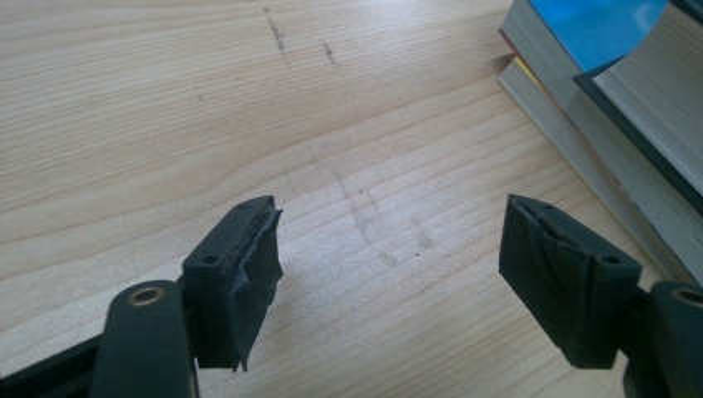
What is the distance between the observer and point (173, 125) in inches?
5.93

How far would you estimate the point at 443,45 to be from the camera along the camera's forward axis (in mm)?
183

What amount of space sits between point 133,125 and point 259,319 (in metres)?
0.113

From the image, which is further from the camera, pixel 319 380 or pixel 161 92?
pixel 161 92

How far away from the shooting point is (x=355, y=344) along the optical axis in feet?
0.408

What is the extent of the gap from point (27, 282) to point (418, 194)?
144 mm

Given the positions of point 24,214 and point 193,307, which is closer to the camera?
point 193,307

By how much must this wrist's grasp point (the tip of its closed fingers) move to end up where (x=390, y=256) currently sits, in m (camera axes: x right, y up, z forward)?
(0.005, -0.014, 0.024)

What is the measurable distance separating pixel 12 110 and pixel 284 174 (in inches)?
4.51

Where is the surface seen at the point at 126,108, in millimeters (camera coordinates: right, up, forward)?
(-96, 38, 152)

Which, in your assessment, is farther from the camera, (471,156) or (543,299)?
(471,156)

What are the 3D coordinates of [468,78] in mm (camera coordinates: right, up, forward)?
(57, 59, 176)

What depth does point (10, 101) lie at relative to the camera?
0.148 meters

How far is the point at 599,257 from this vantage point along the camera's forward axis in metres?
0.065

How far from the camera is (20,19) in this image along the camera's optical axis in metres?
0.165

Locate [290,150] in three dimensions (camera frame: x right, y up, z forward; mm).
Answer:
(-26, 21, 151)

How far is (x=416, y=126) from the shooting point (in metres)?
0.162

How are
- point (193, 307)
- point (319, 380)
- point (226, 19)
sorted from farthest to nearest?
1. point (226, 19)
2. point (319, 380)
3. point (193, 307)

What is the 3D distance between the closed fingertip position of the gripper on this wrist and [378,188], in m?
0.037

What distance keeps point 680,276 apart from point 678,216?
28mm

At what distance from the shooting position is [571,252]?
7.0 cm

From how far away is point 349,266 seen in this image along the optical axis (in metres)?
0.135

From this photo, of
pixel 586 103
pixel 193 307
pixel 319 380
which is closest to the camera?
pixel 193 307

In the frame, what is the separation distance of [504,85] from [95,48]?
19.2 centimetres

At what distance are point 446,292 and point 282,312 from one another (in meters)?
0.060

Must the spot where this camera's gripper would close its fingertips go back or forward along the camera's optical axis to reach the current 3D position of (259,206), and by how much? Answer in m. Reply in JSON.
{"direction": "back", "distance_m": 0.027}

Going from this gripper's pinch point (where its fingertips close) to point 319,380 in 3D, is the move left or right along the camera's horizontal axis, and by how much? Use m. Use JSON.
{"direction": "left", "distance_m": 0.021}
